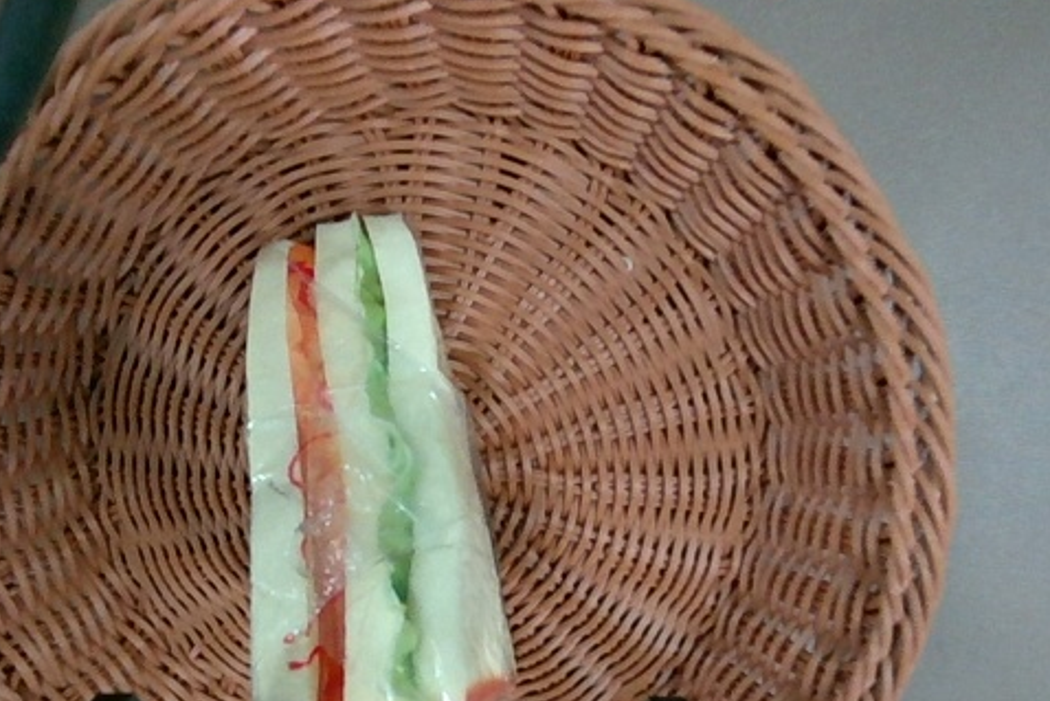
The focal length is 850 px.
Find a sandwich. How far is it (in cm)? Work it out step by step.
Pixel: (359, 524)
Edges: (251, 524), (477, 491)
Size in pixels = √((477 − 251)² + (524 − 491)²) = 228 px
True size ≈ 5.2 cm
Depth = focal length × true size / size in pixels = 850 × 5.2 / 228 = 19.4 cm
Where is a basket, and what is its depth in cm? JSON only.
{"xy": [743, 359], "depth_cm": 25.7}
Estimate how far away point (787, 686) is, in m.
0.247
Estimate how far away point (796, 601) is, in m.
0.251
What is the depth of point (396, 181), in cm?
25.3
